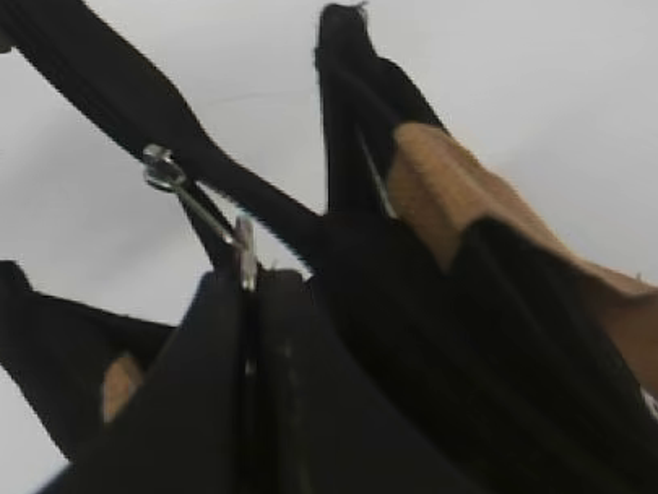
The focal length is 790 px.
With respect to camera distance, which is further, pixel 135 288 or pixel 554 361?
pixel 135 288

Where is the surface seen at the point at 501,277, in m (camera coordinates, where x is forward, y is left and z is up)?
(0.141, -0.029, -0.005)

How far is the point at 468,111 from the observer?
0.354 m

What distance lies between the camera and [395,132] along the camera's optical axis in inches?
6.05

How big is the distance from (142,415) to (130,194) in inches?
11.44

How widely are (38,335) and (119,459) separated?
9.1 cm

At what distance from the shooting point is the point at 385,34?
376 mm

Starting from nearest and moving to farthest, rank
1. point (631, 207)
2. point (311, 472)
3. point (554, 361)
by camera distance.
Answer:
1. point (311, 472)
2. point (554, 361)
3. point (631, 207)

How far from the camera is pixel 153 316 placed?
337 millimetres

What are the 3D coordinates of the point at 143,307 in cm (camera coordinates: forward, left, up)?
(33.9, 7.9, -2.6)

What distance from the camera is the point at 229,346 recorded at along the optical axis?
0.095 meters

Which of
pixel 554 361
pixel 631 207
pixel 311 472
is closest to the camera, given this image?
pixel 311 472

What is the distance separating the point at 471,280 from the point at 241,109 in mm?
244

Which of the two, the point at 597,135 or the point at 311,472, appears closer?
the point at 311,472

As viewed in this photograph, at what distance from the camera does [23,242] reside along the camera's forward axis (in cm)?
35.7

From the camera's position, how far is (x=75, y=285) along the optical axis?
34.6 centimetres

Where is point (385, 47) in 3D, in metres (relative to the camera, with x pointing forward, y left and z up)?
(0.373, -0.027, 0.094)

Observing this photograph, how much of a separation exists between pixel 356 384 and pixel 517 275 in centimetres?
6.1

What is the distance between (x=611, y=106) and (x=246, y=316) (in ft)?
0.928

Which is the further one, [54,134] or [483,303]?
[54,134]

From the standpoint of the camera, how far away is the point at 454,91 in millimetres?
359

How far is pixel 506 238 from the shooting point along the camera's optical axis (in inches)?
5.62

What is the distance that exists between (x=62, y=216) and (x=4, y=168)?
0.144ft
